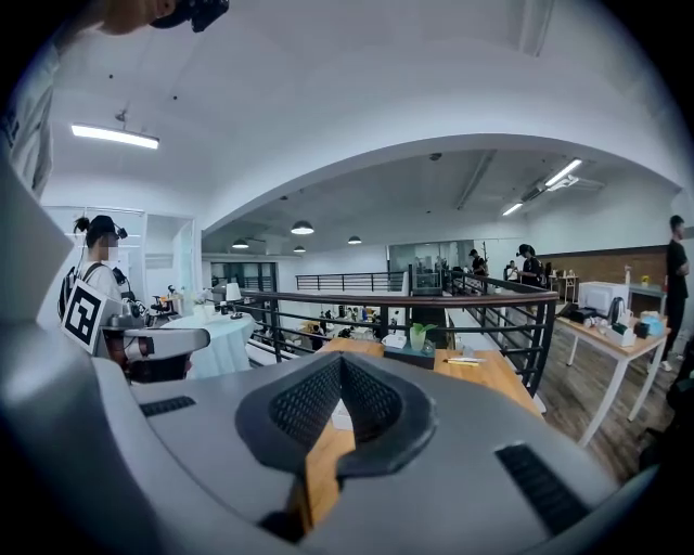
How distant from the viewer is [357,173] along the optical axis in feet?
11.811

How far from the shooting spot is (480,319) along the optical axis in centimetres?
226.9

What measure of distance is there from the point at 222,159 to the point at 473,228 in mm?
6842

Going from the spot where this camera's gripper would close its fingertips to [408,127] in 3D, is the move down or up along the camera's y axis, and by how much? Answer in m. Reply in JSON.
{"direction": "up", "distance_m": 1.215}

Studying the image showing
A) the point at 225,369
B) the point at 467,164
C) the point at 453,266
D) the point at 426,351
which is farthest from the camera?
the point at 453,266

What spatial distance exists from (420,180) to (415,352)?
4.523 m

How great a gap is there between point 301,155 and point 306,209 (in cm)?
418.0

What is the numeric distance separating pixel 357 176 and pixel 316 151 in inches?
104.93

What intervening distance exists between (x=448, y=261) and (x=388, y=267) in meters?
2.153

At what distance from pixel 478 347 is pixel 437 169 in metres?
3.859

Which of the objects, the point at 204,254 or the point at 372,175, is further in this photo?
the point at 204,254

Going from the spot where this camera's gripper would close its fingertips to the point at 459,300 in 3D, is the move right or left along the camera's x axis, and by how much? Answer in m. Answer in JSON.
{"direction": "right", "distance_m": 0.781}

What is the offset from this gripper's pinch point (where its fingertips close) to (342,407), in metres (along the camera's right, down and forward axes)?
(-0.002, 0.398, 0.362)

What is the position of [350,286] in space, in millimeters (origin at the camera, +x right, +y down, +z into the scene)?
(242, 521, 6742)

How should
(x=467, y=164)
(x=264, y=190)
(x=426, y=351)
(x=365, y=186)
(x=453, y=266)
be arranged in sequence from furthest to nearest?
(x=453, y=266) → (x=365, y=186) → (x=467, y=164) → (x=264, y=190) → (x=426, y=351)

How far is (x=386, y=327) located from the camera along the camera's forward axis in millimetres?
1229

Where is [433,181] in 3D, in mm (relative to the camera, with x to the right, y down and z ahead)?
(2366, -2484, 3763)

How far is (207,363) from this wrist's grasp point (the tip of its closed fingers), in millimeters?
1529

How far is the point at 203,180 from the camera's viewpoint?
8.025ft

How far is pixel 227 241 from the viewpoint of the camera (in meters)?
5.048

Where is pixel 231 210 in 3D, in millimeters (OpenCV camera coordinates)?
(-1691, -945, 2085)

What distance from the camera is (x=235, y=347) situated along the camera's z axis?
1.197 metres

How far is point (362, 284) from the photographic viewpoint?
655.4 cm

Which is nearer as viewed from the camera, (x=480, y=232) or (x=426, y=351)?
(x=426, y=351)

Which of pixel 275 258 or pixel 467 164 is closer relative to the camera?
pixel 467 164

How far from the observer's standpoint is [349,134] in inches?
48.12

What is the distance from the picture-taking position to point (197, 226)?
250.3 centimetres
